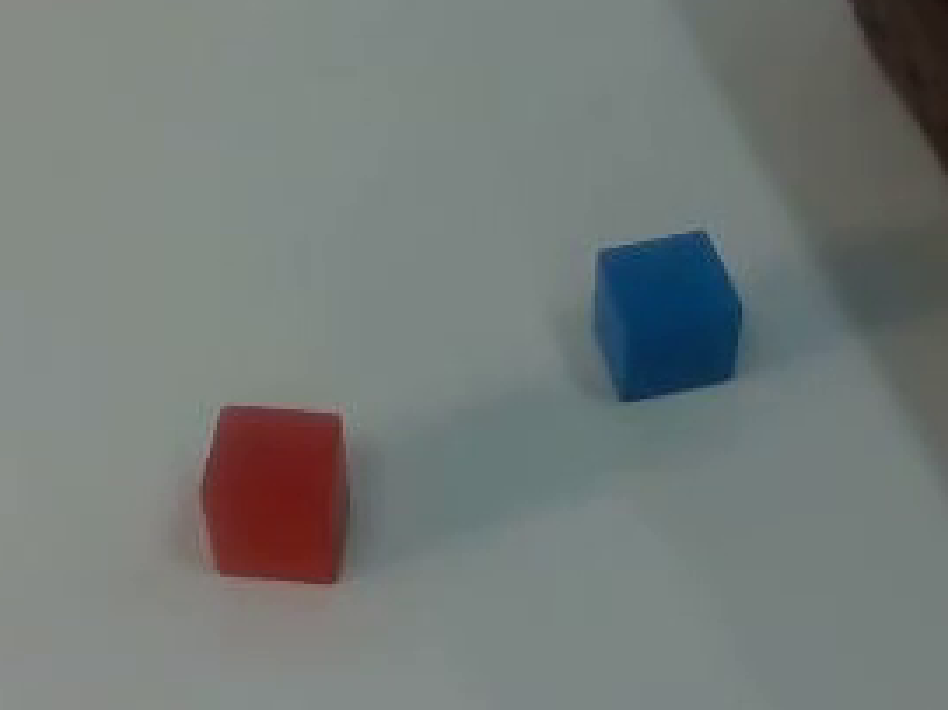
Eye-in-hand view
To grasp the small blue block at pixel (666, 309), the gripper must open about 37 mm.
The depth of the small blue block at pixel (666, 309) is 517 mm.
